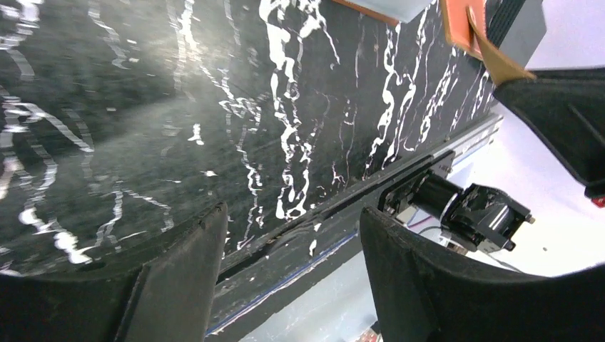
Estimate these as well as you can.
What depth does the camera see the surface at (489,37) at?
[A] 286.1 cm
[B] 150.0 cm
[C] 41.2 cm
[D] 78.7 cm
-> [C]
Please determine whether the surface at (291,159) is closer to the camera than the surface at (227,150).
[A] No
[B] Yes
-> [A]
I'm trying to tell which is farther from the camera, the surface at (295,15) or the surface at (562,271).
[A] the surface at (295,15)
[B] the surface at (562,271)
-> [B]
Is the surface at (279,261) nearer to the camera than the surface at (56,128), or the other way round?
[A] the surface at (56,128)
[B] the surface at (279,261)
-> [A]
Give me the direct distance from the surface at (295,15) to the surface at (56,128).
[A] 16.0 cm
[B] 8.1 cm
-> [A]
